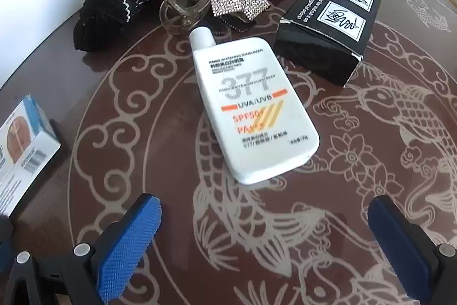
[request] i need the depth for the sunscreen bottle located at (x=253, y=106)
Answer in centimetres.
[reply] Around 13.1 centimetres.
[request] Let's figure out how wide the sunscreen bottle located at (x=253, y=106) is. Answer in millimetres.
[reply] Around 50 millimetres.
